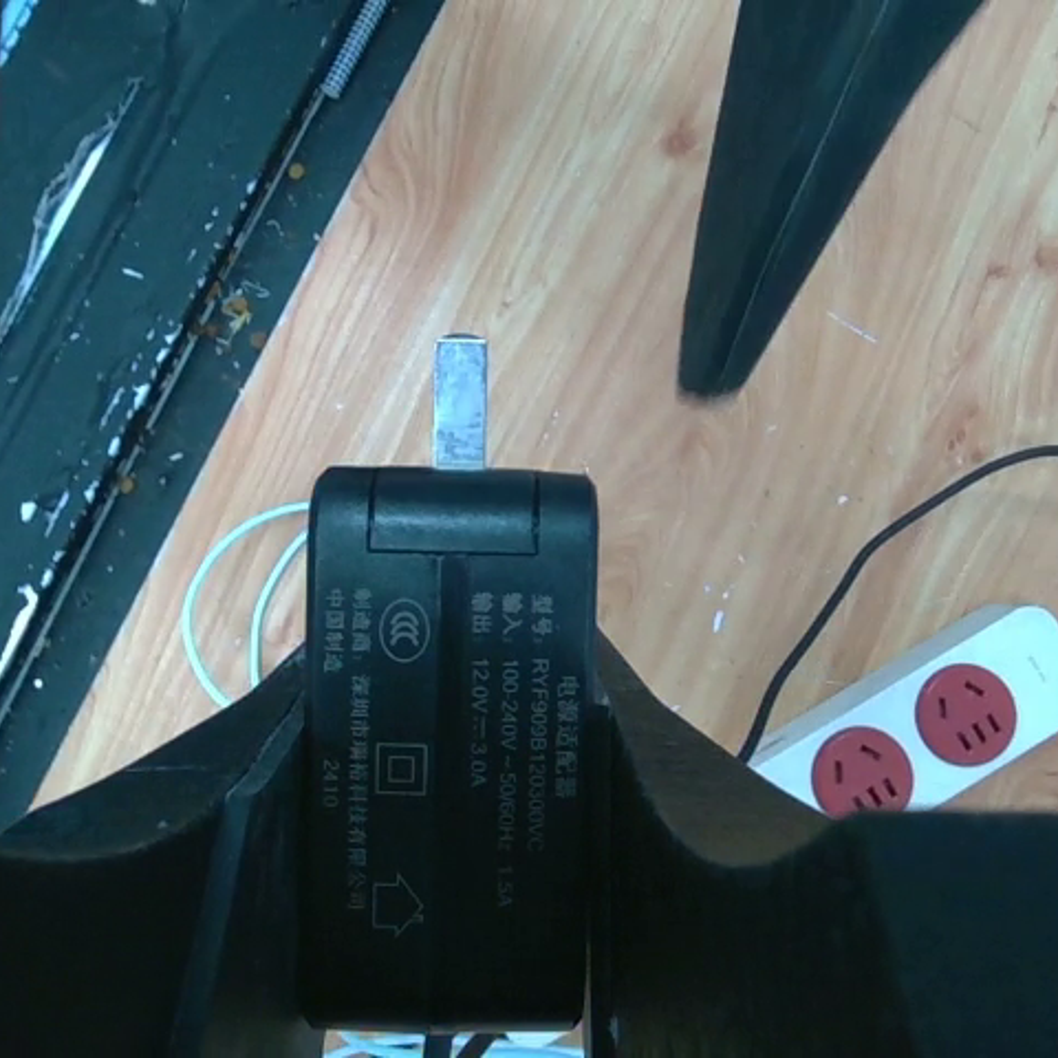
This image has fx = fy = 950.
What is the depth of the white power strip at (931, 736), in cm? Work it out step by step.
True span ≈ 5.0 cm
Opposite edges: (889, 665), (963, 790)
Span in pixels = √((963 - 889)² + (790 - 665)²) = 145 px
Depth = focal length · true span / span in pixels = 950 · 5.0 / 145 = 32.8 cm
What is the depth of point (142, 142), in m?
0.389
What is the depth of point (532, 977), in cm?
9.9
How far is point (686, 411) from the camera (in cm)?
38.2
